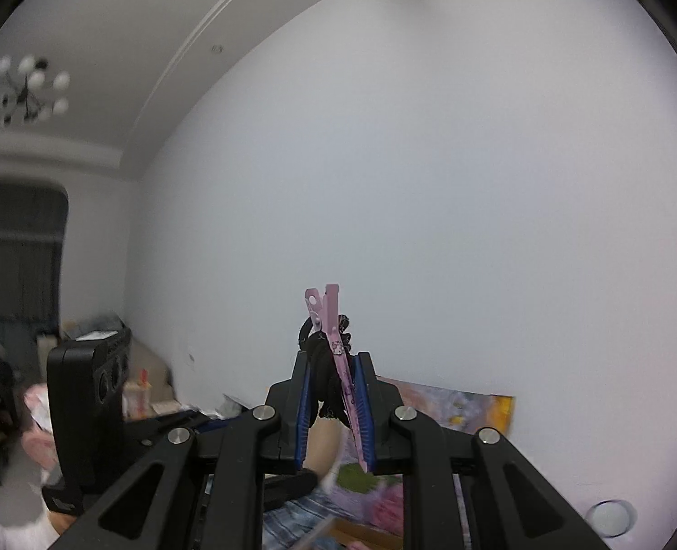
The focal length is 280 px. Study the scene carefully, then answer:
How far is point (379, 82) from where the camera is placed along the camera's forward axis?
1.947 ft

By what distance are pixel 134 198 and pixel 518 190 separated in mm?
2911

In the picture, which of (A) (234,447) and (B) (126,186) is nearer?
(A) (234,447)

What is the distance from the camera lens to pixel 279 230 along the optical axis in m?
0.755

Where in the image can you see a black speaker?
[90,393]

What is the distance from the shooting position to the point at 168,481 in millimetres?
44

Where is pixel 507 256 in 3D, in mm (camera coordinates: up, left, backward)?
(34, -289, -417)

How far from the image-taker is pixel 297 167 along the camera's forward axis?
74.0 centimetres

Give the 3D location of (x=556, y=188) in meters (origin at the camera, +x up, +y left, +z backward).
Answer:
(0.158, -0.390, -0.369)

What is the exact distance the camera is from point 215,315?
2.986 feet

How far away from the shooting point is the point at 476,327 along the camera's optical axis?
1.414 feet

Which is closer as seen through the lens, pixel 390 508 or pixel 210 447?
pixel 210 447

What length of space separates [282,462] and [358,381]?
44 millimetres

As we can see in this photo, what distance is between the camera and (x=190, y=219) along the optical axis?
1.140 metres

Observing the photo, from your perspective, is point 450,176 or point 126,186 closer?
point 450,176

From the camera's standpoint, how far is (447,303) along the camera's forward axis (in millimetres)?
470

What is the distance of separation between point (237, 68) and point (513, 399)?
1704 millimetres

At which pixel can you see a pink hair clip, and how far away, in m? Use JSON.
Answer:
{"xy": [337, 348], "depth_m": 0.112}

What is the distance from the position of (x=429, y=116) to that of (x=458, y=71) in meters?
0.149
